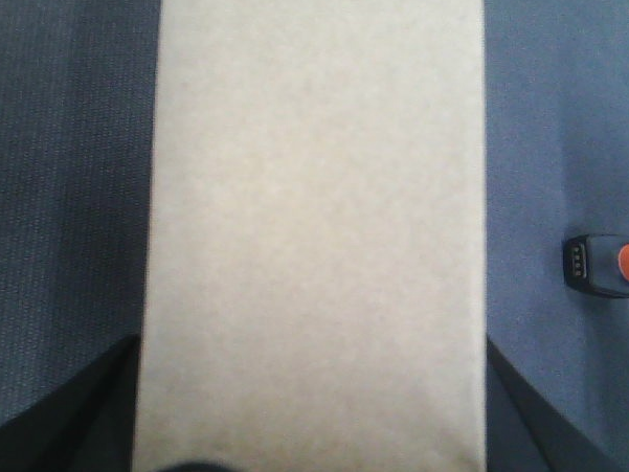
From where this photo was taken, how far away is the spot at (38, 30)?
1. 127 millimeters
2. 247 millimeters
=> 2
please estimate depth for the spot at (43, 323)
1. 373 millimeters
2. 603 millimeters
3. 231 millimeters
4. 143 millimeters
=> 3
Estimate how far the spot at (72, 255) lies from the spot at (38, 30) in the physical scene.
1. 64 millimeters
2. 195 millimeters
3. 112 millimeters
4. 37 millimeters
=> 3
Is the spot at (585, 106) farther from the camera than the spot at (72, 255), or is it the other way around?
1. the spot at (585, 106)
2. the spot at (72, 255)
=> 1
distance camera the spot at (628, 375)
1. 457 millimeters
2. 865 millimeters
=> 1
